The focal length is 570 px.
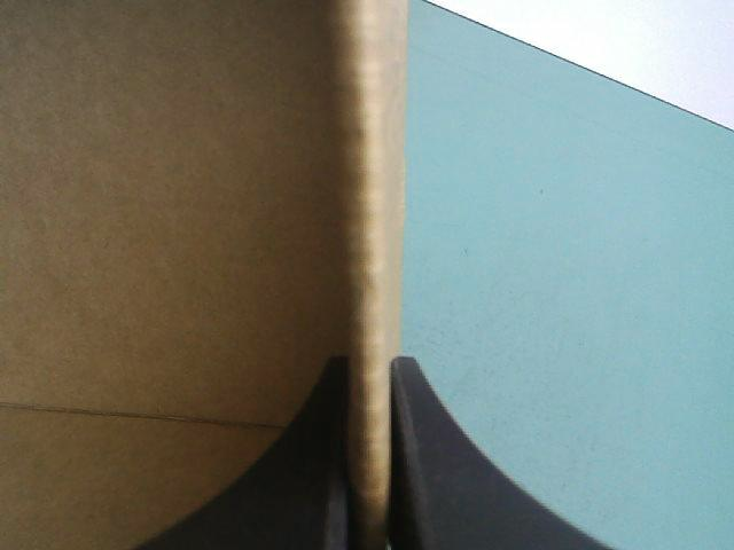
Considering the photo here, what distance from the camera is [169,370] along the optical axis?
0.183 m

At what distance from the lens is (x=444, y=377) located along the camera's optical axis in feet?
1.280

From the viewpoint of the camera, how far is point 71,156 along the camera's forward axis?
171mm

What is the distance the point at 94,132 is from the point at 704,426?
44.1 centimetres

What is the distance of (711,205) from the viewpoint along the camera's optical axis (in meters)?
0.487

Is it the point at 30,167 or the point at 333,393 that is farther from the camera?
the point at 30,167

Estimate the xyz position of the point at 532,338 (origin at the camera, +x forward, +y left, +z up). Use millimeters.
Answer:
(413, -121, -66)

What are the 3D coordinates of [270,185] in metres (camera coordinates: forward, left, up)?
(0.167, 0.028, 0.019)

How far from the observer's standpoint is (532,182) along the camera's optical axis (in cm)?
46.0

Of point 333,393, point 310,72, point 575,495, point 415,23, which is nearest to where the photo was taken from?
point 333,393

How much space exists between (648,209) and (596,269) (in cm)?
7.9

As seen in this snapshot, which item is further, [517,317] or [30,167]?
[517,317]

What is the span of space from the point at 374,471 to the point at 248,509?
30 millimetres

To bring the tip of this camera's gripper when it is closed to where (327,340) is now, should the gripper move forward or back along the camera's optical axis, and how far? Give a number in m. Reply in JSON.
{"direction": "forward", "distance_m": 0.055}

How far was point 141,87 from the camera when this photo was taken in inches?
6.45

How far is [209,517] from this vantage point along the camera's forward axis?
65 mm

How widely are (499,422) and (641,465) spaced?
106mm

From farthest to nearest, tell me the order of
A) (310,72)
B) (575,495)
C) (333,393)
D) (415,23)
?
(415,23), (575,495), (310,72), (333,393)

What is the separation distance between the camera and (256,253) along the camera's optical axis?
173 mm

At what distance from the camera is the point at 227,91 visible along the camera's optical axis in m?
0.162

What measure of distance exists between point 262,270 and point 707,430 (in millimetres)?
390

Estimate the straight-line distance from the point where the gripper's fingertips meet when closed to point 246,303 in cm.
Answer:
6.8

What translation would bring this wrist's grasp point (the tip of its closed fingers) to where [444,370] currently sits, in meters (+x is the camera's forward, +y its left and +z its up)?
(0.269, -0.053, -0.052)

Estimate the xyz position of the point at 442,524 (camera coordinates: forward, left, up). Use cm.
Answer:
(6.4, -0.9, -3.1)

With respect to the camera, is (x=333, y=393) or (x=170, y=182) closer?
(x=333, y=393)

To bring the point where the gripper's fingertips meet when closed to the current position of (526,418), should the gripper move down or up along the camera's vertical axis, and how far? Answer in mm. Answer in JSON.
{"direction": "down", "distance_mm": 85}

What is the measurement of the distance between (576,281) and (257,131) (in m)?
0.338
